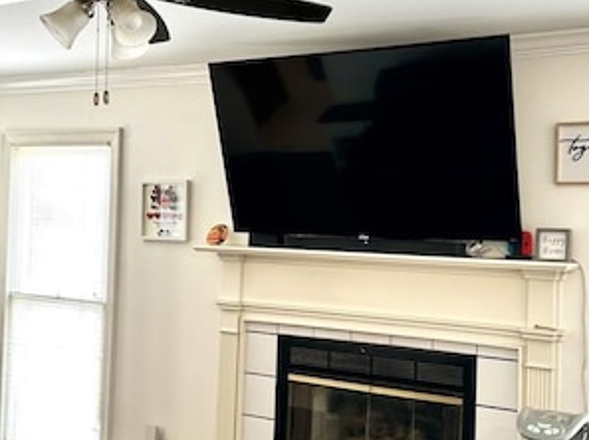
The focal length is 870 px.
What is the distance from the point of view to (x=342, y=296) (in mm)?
4179

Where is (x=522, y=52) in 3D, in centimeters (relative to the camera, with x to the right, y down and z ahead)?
(98, -72, 377)

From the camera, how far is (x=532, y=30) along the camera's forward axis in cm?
368

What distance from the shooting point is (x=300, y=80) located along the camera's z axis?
157 inches

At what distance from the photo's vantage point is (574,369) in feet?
11.9

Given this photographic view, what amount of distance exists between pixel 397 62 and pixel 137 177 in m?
1.86

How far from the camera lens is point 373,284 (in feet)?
13.4

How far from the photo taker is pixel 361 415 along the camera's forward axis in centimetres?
420

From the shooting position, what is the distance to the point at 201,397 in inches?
183

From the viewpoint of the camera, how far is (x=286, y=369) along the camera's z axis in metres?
4.36

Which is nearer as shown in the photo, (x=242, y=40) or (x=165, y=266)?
(x=242, y=40)

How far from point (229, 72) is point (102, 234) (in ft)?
4.87

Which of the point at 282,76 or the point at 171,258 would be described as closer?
the point at 282,76

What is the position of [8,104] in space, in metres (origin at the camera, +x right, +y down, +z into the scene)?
(-1.78, -0.72, 5.45)

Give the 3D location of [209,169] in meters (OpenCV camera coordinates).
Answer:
(-0.45, -0.27, 4.66)

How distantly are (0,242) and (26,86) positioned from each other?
3.23ft

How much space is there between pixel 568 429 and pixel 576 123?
1.29 meters

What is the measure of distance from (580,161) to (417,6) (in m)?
0.95

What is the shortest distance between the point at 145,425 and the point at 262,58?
212 cm

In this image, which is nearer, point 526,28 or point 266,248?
point 526,28

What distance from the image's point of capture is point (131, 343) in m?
4.91
